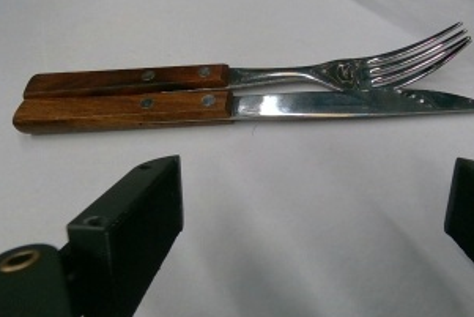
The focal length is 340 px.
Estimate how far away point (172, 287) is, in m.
0.11
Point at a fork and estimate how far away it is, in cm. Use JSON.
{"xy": [389, 70], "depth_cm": 15.1}
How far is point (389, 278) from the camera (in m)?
0.11
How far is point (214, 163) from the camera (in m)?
0.14
